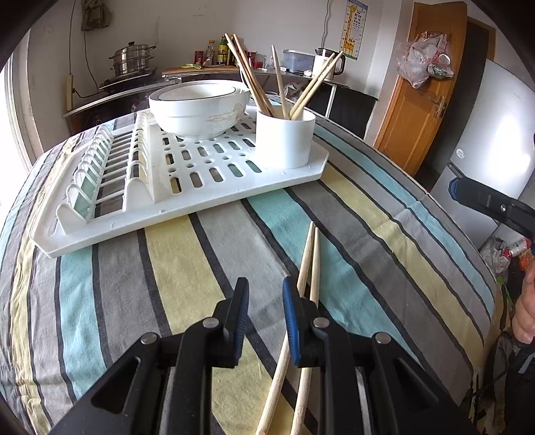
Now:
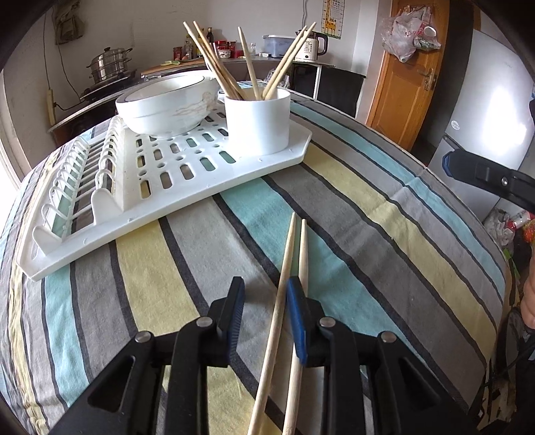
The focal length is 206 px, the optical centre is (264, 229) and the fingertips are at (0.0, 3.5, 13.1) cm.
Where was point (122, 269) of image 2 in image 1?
[151, 256]
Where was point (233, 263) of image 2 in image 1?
[259, 260]
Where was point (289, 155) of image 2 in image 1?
[309, 171]
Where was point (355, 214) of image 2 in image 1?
[362, 229]
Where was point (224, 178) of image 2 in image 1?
[252, 185]
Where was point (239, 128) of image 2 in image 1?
[267, 142]
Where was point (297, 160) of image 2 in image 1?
[316, 177]
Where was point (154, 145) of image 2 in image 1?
[182, 146]
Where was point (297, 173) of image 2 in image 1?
[314, 188]
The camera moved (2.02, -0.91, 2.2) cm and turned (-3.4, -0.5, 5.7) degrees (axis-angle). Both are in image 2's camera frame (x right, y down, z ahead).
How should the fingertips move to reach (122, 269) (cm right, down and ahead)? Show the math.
Same point in image 1: (151, 256)
Lens distortion: too large to triangulate
Estimated depth ≈ 12.8 cm
Right of the camera ≈ -10.8 cm
Down from the camera ≈ 3.0 cm
From the fingertips = (right, down, depth) - fingertips = (-10.8, 3.0, 12.8) - (0.0, 3.5, 13.1) = (-10.8, -0.5, -0.3) cm
Is that point where the fingertips would close? no
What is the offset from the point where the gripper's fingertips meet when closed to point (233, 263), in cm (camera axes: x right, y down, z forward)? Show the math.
Same point in image 1: (259, 260)
Lens distortion: small
With the camera's turn undone = (259, 260) rotated by (3.4, 0.5, -5.7) degrees = (263, 248)
Shift in x = 263 - 233 = 30 px
Pixels from centre = 263 - 264 = -1 px
Depth = (focal length × move right - pixels from centre × move ahead) / shift = (206 × 2.02 - (-1) × 2.2) / 30 = (416.12 - (-2.2)) / 30 = 418.32 / 30 = 13.9 cm
Right of the camera = (x - centre x) × depth / focal length = (233 - 264) × 13.9 / 206 = -2.1 cm
Down from the camera = (y - centre y) × depth / focal length = (263 - 229) × 13.9 / 206 = 2.3 cm
From the fingertips = (right, down, depth) - fingertips = (-2.1, 2.3, 13.9) - (0.0, 3.5, 13.1) = (-2.1, -1.2, 0.8) cm
Is that point where the fingertips would close? maybe
